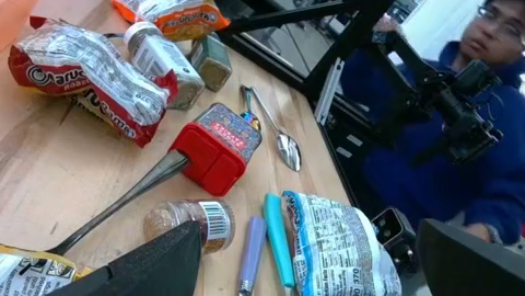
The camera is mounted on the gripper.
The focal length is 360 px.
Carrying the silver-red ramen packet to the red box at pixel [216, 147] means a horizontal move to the right in the frame.
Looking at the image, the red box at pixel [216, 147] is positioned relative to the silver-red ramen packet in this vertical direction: down.
